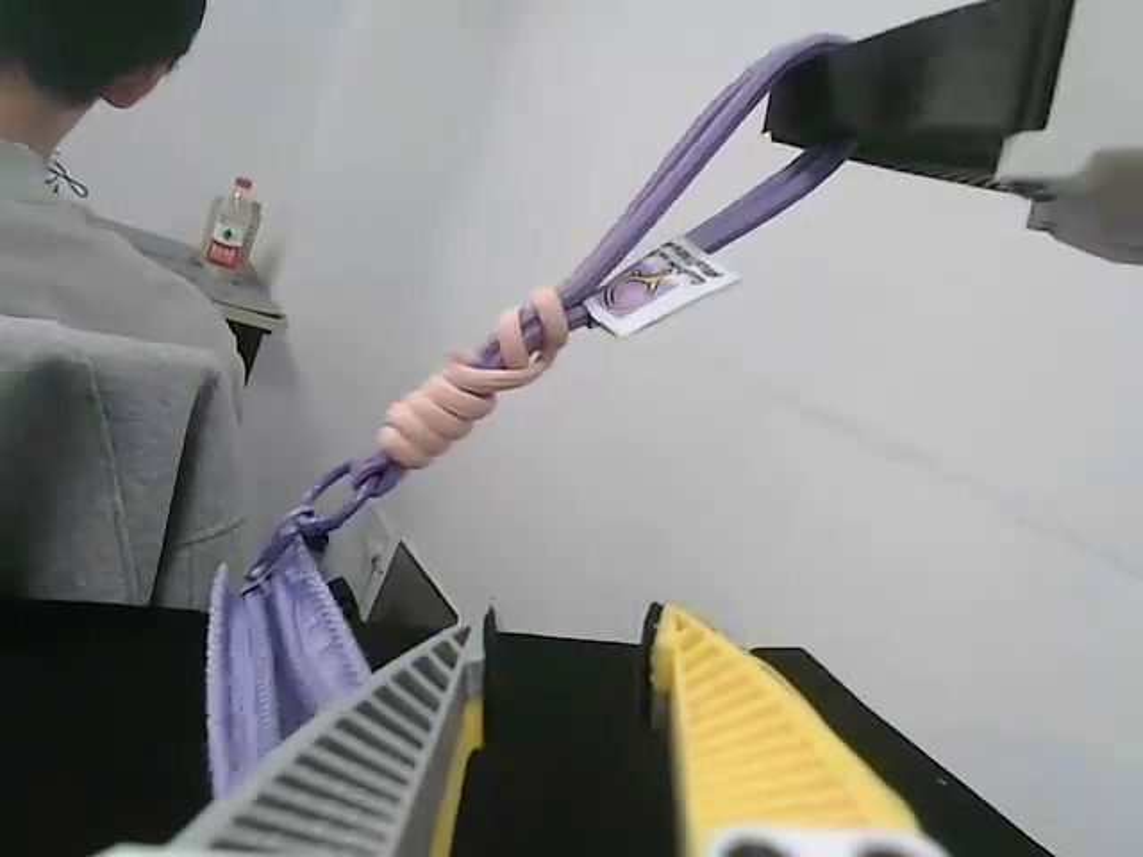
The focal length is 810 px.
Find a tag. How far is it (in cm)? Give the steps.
Position in the image: (675, 275)
Opposite edges: (592, 316), (711, 257)
Size in the image = √((711 − 592)² + (316 − 257)²) = 133 px
Physical size ≈ 3.4 cm
Distance = focal length × physical size / size in the image = 810 × 3.4 / 133 = 20.7 cm
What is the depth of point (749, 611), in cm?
86.8
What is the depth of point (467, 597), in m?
1.355
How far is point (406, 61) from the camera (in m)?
1.734
